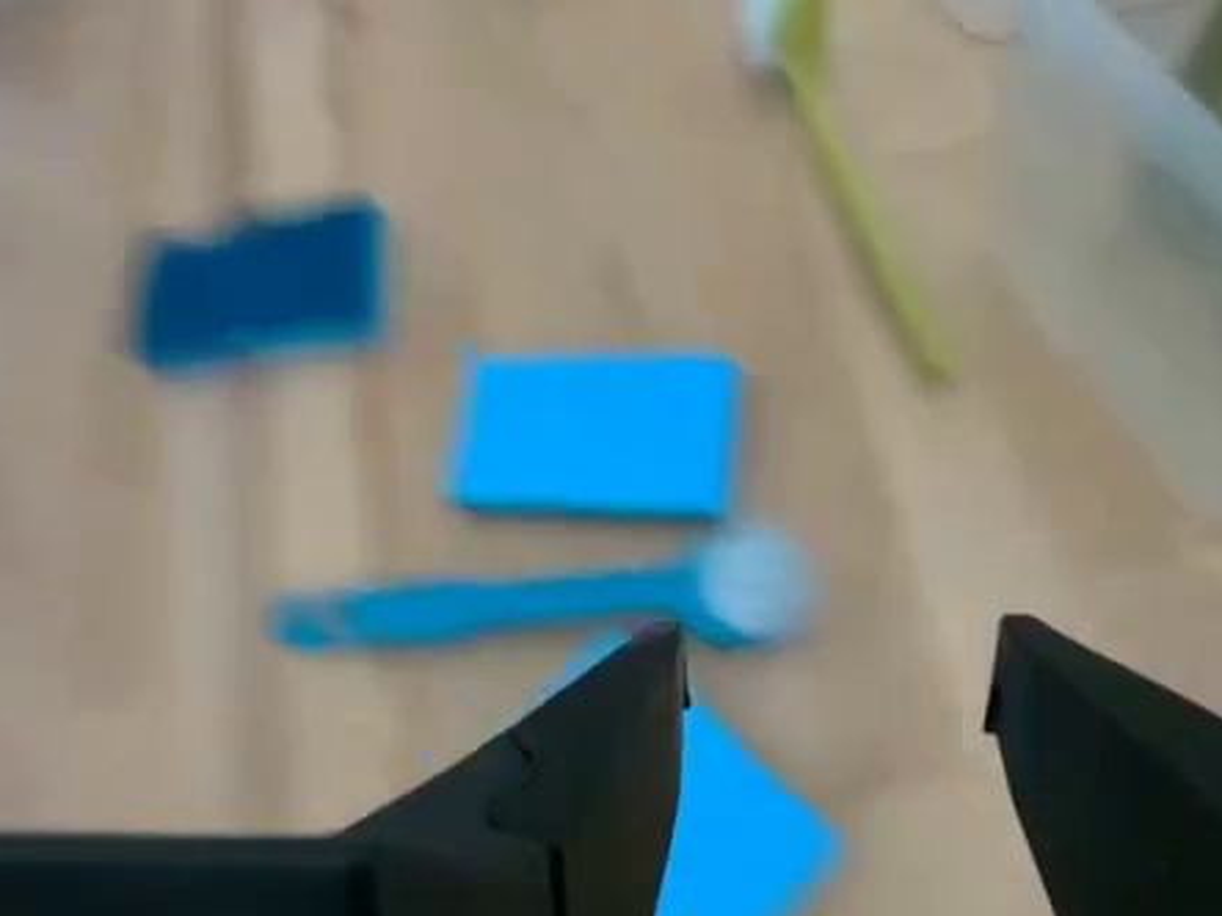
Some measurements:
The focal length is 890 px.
how far is it the blue brush seen at (737,589) to the handle seen at (431,611)
A) 167 mm
B) 113 mm
B
How big is the blue sponge seen at (266,291) along its longest side?
A) 58 mm
B) 109 mm
B
Which is farther away in this picture, the handle seen at (431,611) or the blue sponge seen at (266,291)?
A) the blue sponge
B) the handle
A
